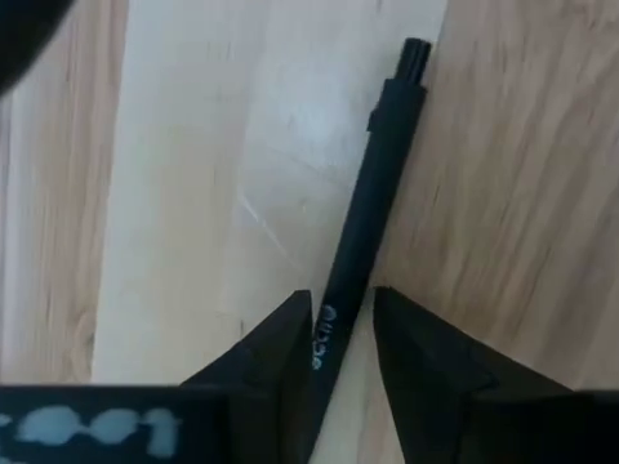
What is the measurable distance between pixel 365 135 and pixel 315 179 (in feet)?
0.05

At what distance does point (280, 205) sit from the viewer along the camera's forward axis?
0.355 feet

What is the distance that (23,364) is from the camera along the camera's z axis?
0.491 feet

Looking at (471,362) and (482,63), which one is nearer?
(471,362)

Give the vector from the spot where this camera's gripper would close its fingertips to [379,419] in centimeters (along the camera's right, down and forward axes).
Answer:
(0.8, 3.0, 0.1)

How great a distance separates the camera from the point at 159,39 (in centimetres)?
11.2

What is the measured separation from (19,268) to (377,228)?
0.409ft

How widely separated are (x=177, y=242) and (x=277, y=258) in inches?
1.24

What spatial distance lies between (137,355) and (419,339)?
9.7cm

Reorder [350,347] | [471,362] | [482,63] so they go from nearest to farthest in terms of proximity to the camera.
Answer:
[471,362] → [482,63] → [350,347]

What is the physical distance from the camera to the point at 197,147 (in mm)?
114

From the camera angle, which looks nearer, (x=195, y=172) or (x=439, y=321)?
(x=439, y=321)

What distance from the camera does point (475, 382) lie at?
0.06m

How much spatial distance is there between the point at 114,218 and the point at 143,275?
0.064 ft

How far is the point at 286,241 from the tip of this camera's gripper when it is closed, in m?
0.02

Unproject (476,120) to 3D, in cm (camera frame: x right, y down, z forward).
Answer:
(3.6, -2.4, 9.0)

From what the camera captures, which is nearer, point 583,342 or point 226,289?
point 583,342

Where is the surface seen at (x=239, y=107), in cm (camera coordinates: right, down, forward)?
(-1.8, -3.2, 10.8)

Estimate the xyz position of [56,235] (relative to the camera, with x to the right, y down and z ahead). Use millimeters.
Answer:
(-82, 1, 135)

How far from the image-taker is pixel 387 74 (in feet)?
0.31

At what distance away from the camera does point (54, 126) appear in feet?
0.42

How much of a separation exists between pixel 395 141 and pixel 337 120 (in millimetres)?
16

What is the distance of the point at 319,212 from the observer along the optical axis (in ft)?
0.34

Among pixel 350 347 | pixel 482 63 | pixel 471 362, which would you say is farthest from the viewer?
pixel 350 347

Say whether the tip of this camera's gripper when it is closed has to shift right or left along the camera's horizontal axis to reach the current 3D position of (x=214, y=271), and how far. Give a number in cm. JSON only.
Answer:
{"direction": "left", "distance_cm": 3.7}

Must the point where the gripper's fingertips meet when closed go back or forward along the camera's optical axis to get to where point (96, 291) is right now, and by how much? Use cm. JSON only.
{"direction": "forward", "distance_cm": 2.4}

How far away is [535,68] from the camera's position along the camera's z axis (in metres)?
0.09
